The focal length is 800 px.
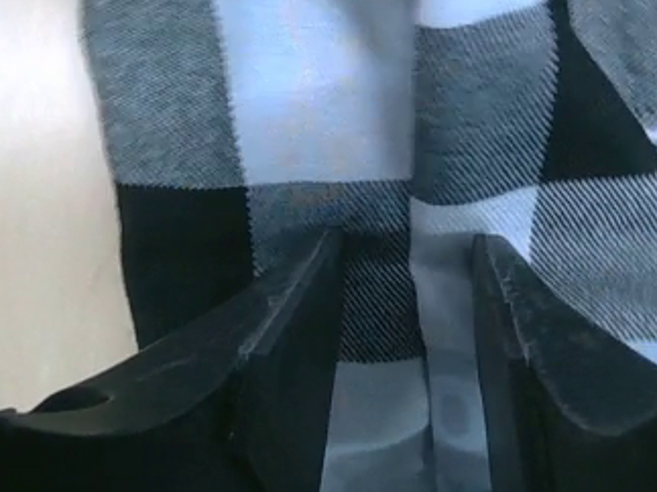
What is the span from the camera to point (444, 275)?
14.2cm

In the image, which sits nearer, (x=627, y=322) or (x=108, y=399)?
(x=108, y=399)

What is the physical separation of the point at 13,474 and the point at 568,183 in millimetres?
107

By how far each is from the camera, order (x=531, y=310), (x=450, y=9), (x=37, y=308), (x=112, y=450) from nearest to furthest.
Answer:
(x=112, y=450), (x=531, y=310), (x=450, y=9), (x=37, y=308)

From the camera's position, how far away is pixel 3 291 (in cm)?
15.1

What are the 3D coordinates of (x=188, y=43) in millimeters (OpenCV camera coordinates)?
(-24, -35, 139)

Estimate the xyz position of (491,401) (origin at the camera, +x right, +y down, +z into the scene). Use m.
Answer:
(0.026, 0.025, 0.129)

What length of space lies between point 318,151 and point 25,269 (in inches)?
2.22

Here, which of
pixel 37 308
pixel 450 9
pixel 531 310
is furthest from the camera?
pixel 37 308

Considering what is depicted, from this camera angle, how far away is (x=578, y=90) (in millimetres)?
135

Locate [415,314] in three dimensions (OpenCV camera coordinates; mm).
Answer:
(16, 12, 146)

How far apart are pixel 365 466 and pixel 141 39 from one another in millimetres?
86

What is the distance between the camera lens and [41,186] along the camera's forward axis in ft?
0.481

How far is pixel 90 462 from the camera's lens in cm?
6.2

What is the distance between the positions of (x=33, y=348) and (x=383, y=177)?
0.071 metres

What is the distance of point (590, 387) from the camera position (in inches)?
3.03

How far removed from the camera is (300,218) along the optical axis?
0.144 m

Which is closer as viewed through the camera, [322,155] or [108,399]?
[108,399]

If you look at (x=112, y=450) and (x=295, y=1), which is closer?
(x=112, y=450)

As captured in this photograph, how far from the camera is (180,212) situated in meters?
0.145

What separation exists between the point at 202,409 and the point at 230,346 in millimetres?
17

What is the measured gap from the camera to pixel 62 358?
0.509ft
